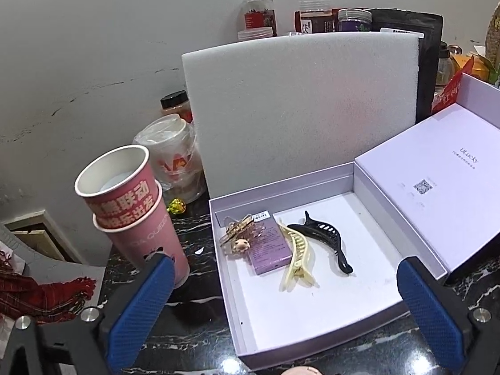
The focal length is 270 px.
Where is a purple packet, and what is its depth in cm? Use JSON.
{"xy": [268, 251], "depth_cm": 33.1}
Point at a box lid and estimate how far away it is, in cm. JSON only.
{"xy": [456, 173], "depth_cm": 30.2}
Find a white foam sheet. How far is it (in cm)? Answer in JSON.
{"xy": [285, 106], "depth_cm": 37.2}
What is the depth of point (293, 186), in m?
0.391
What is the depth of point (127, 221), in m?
0.229
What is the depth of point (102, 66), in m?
0.463
